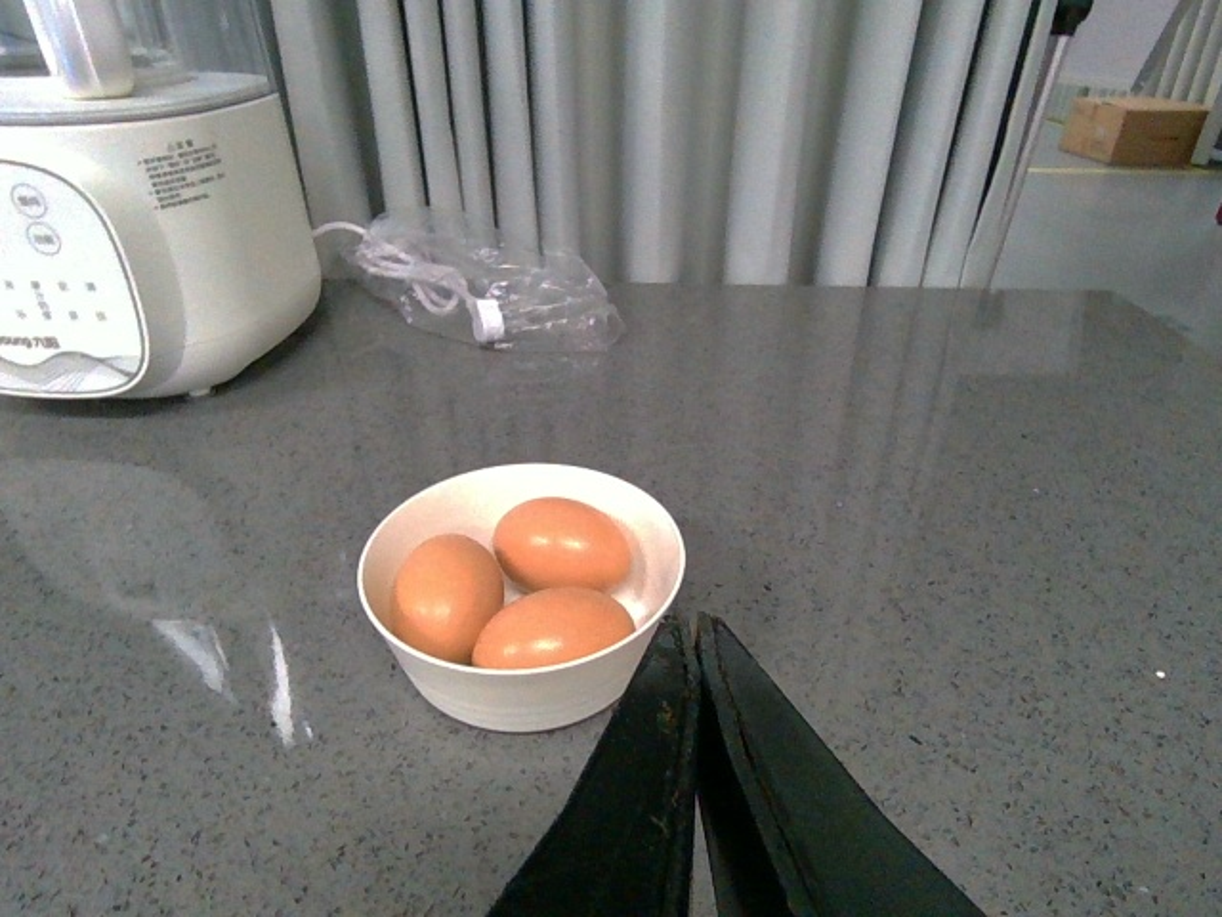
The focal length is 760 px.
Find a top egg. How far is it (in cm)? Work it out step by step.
Position in the image: (554, 543)
Edges: (493, 543), (629, 543)
Apparent size = 629 - 493 = 136 px
Real size ~ 5.4 cm
Distance = focal length * real size / apparent size = 760 * 5.4 / 136 = 30.2 cm
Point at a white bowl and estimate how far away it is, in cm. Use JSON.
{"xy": [558, 696], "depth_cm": 24.5}
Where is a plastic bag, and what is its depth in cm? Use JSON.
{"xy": [461, 285], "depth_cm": 57.2}
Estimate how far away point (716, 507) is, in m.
0.387
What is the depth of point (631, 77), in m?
0.598
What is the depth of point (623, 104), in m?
0.615
